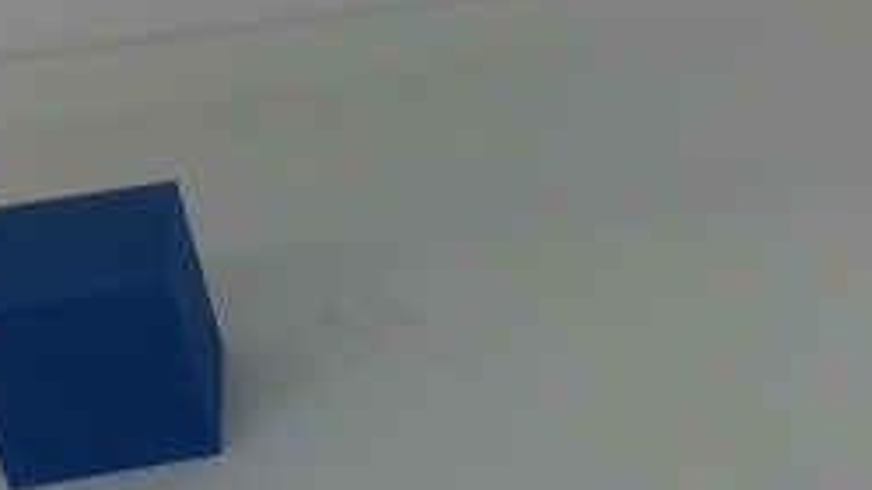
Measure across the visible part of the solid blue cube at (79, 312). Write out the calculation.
True size: about 6.8 cm
Opposite edges: (60, 200), (106, 469)
Size in the image = sqrt((106 - 60)^2 + (469 - 200)^2) = 273 px
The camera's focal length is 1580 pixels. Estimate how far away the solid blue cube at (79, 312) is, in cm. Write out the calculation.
Distance = focal length * true size / size in the image = 1580 * 6.8 / 273 = 39.4 cm
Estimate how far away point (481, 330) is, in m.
0.426
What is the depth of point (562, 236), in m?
0.465
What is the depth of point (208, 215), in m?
0.497
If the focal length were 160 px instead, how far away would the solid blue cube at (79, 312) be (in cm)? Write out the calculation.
Distance = focal length * true size / size in the image = 160 * 6.8 / 273 = 4.0 cm
